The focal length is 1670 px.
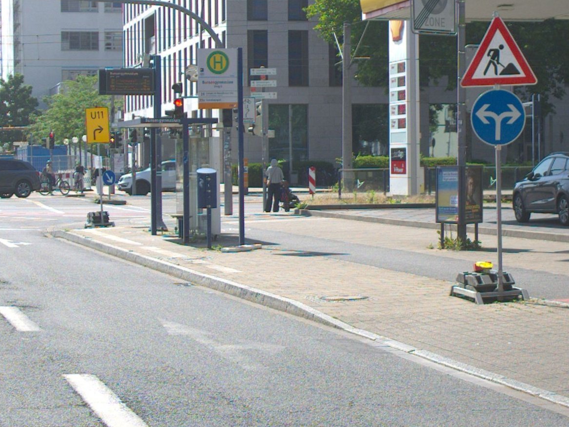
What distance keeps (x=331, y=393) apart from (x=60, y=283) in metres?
11.8

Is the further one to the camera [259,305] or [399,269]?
[399,269]

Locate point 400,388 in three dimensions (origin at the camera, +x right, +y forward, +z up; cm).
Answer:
(83, 1209, -126)

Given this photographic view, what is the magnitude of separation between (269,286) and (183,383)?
28.9 ft

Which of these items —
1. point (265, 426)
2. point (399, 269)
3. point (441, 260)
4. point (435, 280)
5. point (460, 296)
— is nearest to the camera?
point (265, 426)

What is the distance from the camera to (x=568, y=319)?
16256mm

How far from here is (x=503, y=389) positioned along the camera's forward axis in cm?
1211

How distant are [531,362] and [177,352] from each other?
298cm

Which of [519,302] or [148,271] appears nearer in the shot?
[519,302]

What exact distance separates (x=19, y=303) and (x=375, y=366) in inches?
274

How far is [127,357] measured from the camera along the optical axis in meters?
13.8

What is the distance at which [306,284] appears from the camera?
21334mm

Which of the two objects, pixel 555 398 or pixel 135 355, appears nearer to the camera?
pixel 555 398

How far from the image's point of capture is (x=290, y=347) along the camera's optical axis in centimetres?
1476

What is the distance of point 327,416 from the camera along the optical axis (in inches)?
418

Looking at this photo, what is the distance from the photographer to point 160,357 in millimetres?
13747

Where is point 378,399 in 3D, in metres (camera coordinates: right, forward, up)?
(0.65, 11.48, -1.27)

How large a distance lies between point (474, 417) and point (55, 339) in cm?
538

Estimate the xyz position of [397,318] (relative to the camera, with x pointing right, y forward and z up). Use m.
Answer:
(1.16, 17.12, -1.06)

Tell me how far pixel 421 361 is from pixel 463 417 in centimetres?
315

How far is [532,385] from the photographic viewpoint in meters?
12.2

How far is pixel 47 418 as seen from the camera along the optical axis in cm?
1032

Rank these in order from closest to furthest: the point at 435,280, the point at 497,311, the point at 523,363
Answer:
the point at 523,363 → the point at 497,311 → the point at 435,280
